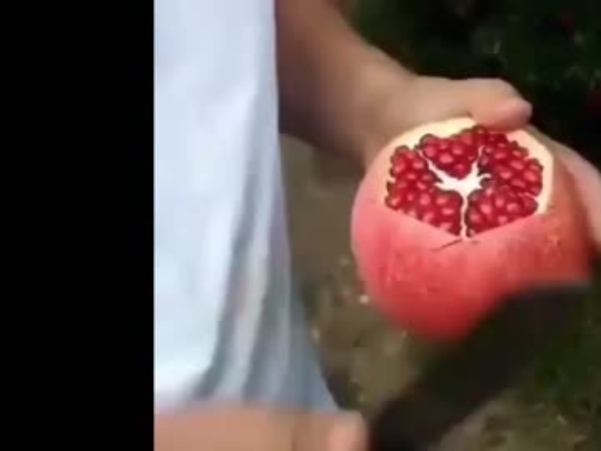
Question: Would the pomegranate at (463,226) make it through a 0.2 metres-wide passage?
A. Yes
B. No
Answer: A. Yes

